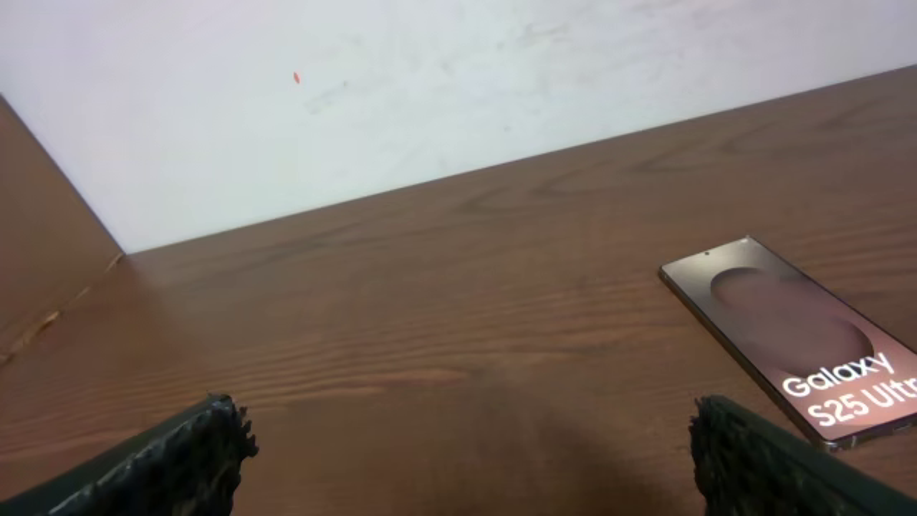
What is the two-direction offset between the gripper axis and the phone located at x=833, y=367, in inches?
right: 8.3; down: 3.8
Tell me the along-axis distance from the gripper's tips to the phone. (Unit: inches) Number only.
5.4
